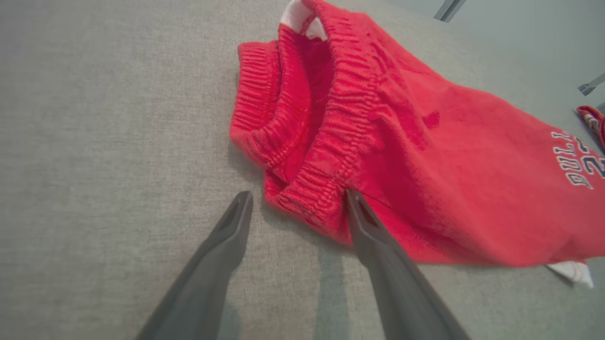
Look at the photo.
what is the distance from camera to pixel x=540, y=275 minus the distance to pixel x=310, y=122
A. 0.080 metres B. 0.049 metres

B. 0.049 metres

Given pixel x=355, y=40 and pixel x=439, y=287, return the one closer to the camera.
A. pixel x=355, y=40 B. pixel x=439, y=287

A. pixel x=355, y=40

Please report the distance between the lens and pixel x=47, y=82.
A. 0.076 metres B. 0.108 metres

B. 0.108 metres

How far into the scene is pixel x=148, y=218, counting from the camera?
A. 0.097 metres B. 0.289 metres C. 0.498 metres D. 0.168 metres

A. 0.097 metres

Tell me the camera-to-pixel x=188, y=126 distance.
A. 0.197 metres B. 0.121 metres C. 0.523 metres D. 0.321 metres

B. 0.121 metres

